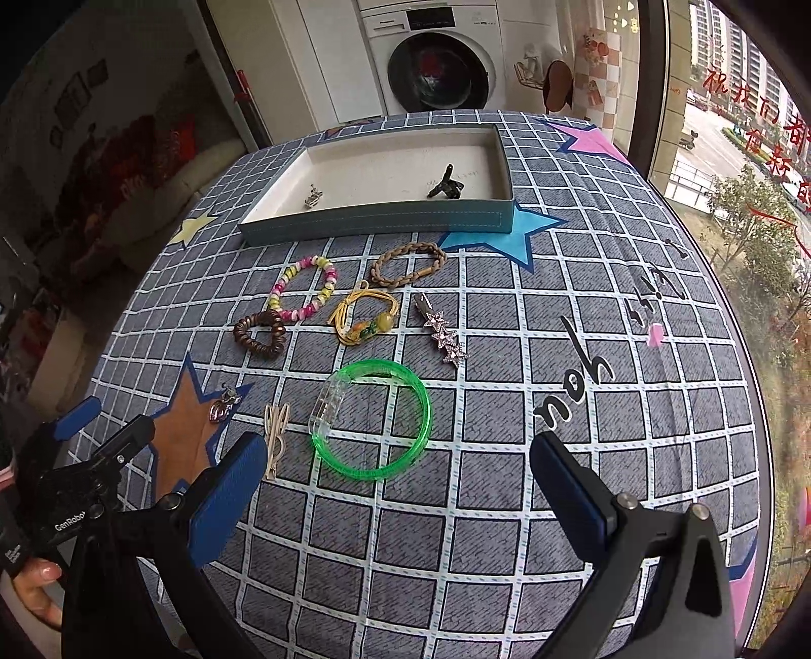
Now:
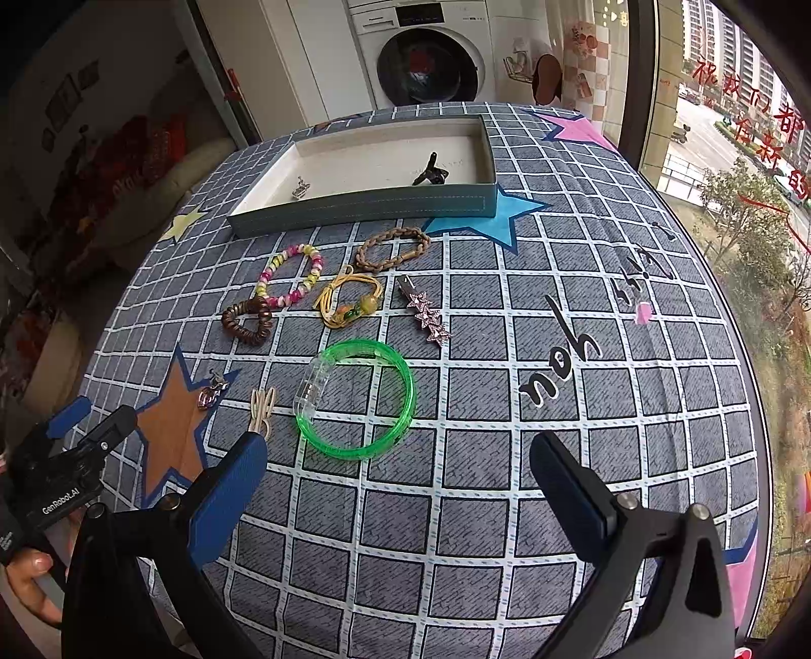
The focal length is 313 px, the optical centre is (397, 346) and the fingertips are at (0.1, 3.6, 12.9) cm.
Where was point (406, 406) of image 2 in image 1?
[423, 428]
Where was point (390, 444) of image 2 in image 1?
[406, 465]
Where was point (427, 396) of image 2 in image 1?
[442, 418]
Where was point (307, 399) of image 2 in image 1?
[323, 418]
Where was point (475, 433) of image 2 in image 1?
[489, 455]
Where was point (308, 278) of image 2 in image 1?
[322, 291]
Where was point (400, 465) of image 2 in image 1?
[415, 485]
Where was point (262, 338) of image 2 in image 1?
[275, 352]
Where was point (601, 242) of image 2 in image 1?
[615, 260]
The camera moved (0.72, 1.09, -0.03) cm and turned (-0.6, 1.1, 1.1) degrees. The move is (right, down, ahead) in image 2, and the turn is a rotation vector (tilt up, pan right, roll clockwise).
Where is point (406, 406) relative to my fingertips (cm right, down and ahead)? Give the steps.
In image 1: (423, 428)
Lens distortion: too large to triangulate
Depth by eye ~ 17.3 cm
Right of the camera = (x - centre x) * depth / focal length = (406 - 397) * 17.3 / 313 = 0.5 cm
Down from the camera = (y - centre y) * depth / focal length = (406 - 346) * 17.3 / 313 = 3.3 cm
From the fingertips = (right, down, depth) - fingertips = (0.5, 3.3, 17.3) - (0.1, 3.6, 12.9) = (0.4, -0.3, 4.4) cm
Is that point where the fingertips would close? no
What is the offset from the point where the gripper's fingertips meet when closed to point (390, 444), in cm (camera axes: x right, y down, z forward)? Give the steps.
In image 1: (406, 465)
Lens distortion: too large to triangulate
Depth by eye ~ 17.0 cm
Right of the camera ~ -0.4 cm
Down from the camera ~ 5.5 cm
From the fingertips = (right, down, depth) - fingertips = (-0.4, 5.5, 17.0) - (0.1, 3.6, 12.9) = (-0.5, 1.9, 4.1) cm
Is that point where the fingertips would close? no
